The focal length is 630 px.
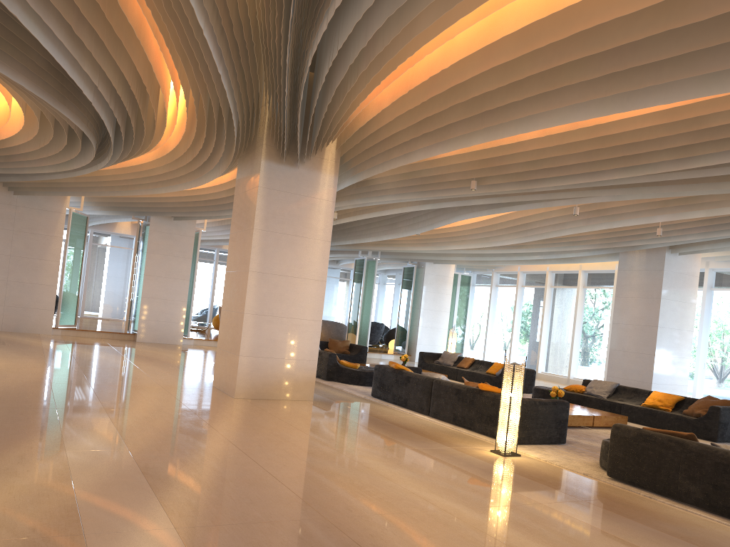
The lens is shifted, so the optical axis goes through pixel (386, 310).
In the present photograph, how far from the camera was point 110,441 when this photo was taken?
5.80 meters

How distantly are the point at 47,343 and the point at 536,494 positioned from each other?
12543 millimetres

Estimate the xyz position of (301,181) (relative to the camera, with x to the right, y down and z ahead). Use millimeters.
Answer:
(-1290, -1944, 9595)

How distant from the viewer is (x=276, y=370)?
9.52 meters

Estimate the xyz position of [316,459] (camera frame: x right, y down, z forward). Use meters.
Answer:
(-0.67, 1.42, 6.02)

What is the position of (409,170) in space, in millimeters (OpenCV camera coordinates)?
(371, -2283, 10347)

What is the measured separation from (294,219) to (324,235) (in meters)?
0.53

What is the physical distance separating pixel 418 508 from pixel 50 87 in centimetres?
642

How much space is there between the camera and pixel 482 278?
2357 centimetres

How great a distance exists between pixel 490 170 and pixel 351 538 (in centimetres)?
663

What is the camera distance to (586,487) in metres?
6.07

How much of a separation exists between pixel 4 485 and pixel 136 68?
5230 mm

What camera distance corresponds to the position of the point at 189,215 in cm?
1659

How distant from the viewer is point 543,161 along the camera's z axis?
28.2 feet

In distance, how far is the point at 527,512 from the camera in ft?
16.4

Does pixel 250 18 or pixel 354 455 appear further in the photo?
pixel 354 455

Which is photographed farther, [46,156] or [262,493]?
[46,156]

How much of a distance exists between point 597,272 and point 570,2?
1486 cm

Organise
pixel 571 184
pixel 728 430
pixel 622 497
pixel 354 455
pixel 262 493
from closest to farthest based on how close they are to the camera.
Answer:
pixel 262 493 < pixel 622 497 < pixel 354 455 < pixel 571 184 < pixel 728 430

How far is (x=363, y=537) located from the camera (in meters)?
4.03

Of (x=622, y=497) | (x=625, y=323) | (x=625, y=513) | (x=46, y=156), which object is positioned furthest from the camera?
(x=625, y=323)

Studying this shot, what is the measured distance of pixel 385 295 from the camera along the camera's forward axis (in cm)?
2985

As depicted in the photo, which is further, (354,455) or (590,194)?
(590,194)
